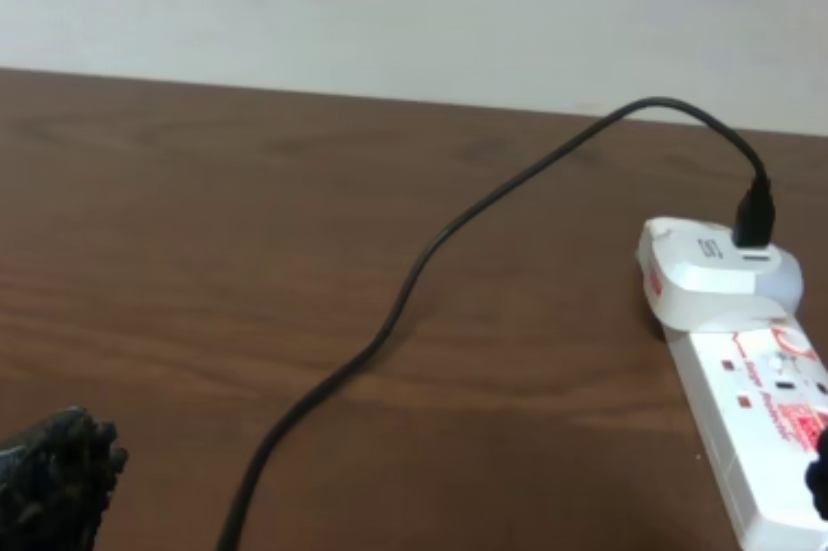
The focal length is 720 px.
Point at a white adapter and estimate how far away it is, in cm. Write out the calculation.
Location: (723, 290)
Endpoints: (690, 406), (820, 363)
Span in pixels = √((820 - 690)² + (406 - 363)²) = 137 px
Actual span ≈ 6.2 cm
Depth = focal length · actual span / span in pixels = 720 · 6.2 / 137 = 32.6 cm
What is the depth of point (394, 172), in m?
0.51
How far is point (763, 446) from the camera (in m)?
0.28
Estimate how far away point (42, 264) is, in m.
0.40
